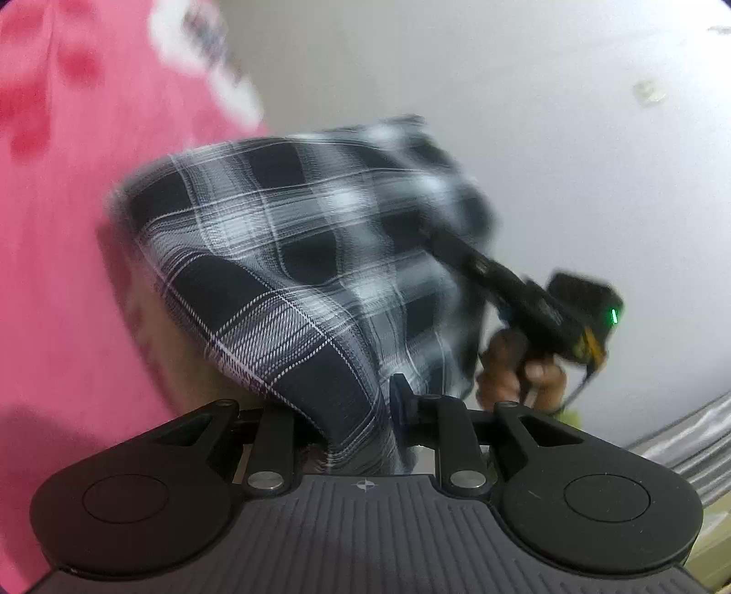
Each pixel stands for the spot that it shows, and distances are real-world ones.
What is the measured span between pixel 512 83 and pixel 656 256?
725mm

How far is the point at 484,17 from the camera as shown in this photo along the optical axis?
2.556 feet

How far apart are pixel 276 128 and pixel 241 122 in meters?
0.889

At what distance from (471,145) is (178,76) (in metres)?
0.880

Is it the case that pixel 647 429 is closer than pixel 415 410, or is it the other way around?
pixel 415 410

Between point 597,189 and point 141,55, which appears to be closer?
point 141,55

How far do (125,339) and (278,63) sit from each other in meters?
1.254

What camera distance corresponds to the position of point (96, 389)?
12.8 centimetres

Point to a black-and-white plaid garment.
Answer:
[297,256]

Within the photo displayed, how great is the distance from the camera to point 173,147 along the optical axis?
0.227 metres

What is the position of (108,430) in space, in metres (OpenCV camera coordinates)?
(-0.127, 0.064, 0.125)

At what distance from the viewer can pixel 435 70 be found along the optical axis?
34.84 inches

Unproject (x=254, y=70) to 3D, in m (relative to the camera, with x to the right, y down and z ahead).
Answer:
(-0.426, -0.882, 1.044)

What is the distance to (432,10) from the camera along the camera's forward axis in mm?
818

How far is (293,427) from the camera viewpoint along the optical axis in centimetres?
8.6

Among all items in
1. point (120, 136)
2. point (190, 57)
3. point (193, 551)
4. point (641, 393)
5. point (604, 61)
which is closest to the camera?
point (193, 551)

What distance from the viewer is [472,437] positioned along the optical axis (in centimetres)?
7.9

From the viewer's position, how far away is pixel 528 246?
37.67 inches
